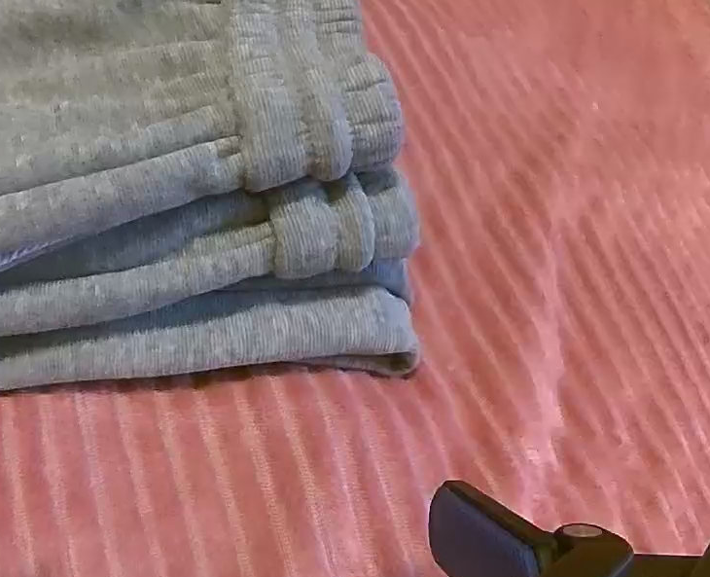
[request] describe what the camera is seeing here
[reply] A folded grey garment with gathered, elastic-looking edges lies on a pink ribbed fabric, with part of a dark gripper at the bottom right.
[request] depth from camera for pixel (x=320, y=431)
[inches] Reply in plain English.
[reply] The depth of pixel (x=320, y=431) is 9.3 inches.
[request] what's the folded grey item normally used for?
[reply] wearing as clothing
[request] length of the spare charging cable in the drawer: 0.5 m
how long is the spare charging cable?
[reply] 0.5 m
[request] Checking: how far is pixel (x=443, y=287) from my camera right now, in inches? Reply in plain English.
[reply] Looking through the camera, pixel (x=443, y=287) is about 11.4 inches away.
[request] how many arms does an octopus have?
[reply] An octopus has eight arms.
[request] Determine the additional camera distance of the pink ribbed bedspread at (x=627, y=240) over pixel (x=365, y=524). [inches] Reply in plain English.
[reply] Subtracting the depth of pixel (x=365, y=524) from that of the pink ribbed bedspread at (x=627, y=240) gives 4.6 inches.
